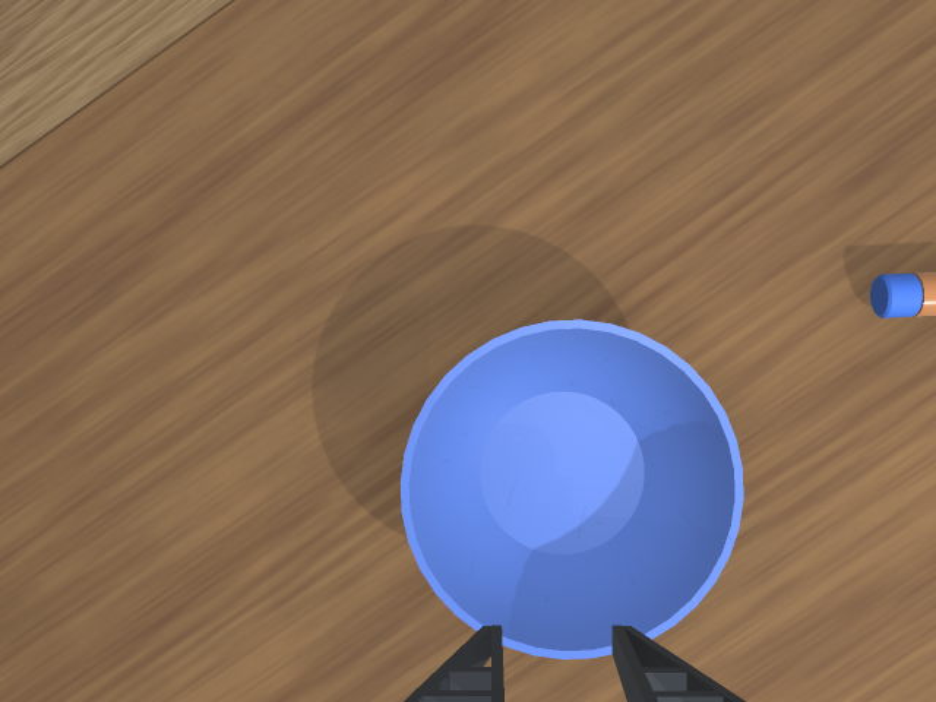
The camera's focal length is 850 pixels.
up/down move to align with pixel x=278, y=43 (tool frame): 154 millimetres up
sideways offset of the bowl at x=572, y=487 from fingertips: 21 millimetres to the right
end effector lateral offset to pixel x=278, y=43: 92 millimetres to the left
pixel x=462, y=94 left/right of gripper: Left
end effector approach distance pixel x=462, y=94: 198 millimetres
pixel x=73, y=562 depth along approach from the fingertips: 194 millimetres
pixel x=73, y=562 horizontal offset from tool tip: 175 millimetres to the left
